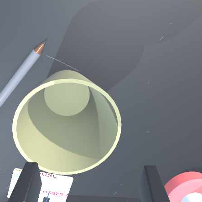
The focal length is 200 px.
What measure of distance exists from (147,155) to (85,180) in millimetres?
101

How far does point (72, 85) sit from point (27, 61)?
58 millimetres

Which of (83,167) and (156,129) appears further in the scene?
(156,129)

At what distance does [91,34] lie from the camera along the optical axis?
0.748 feet

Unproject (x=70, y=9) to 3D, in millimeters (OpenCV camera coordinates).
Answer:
(-33, -100, 215)

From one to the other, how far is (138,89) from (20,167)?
0.195 meters

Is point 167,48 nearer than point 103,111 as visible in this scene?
No

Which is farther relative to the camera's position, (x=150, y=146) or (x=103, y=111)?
(x=150, y=146)

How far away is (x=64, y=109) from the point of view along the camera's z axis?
251 mm

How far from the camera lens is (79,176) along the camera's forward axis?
297 mm

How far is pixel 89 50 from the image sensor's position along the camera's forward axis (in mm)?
234

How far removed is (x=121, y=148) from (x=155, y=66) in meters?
0.125

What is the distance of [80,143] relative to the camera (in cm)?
20.8

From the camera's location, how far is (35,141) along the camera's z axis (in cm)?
18.5

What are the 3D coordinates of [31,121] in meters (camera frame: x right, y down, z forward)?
(-0.067, 0.020, 0.191)

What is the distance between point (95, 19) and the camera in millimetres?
224

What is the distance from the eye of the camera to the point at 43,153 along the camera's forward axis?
18.3 cm
